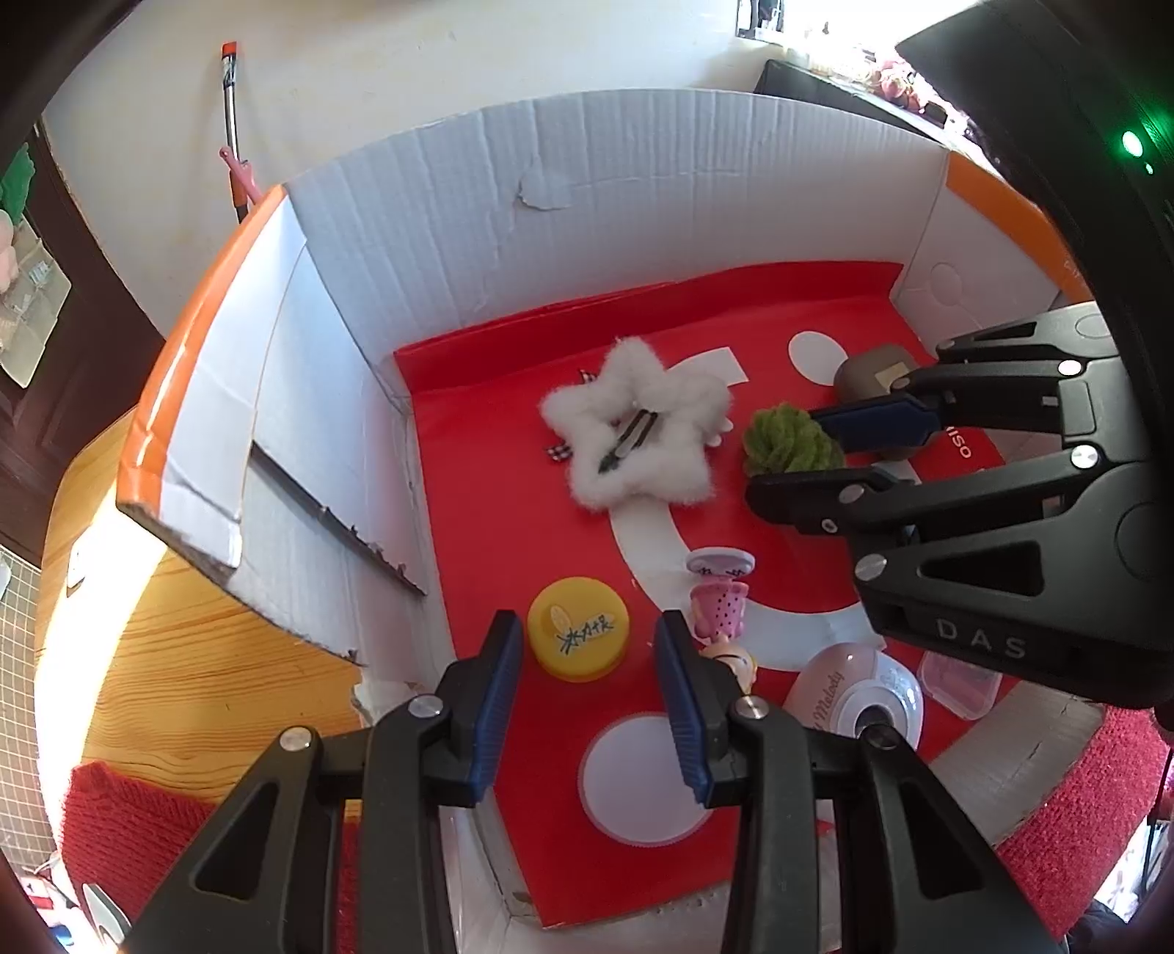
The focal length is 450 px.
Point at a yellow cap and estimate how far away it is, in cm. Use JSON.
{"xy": [579, 627], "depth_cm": 12.0}
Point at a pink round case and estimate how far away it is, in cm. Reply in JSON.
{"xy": [856, 698], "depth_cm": 9.6}
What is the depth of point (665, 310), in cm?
17.6
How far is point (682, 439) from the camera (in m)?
0.148
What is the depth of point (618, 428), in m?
0.156
